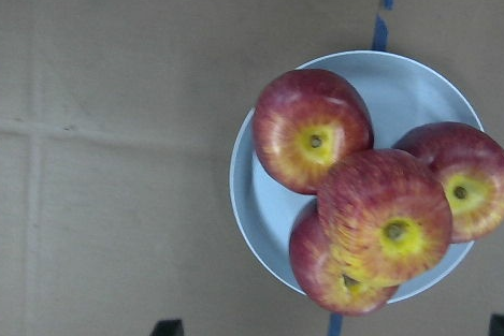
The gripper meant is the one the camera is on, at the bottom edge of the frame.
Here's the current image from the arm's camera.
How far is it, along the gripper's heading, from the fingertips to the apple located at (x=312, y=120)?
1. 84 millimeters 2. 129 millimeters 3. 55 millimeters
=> 2
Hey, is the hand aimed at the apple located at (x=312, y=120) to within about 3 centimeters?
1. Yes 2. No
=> 2
